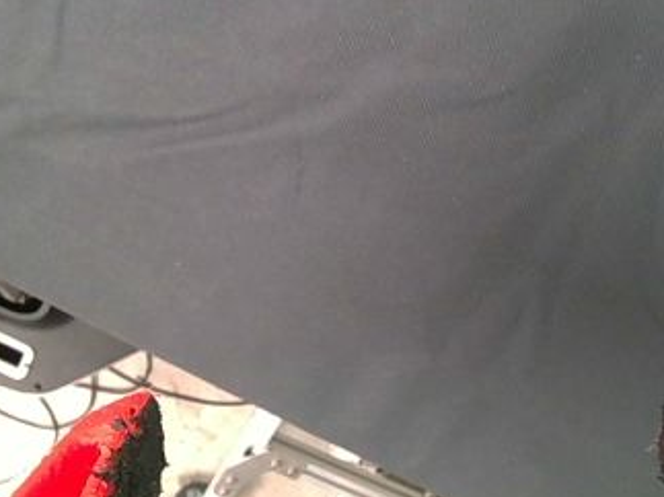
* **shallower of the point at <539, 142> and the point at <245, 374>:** The point at <539, 142>.
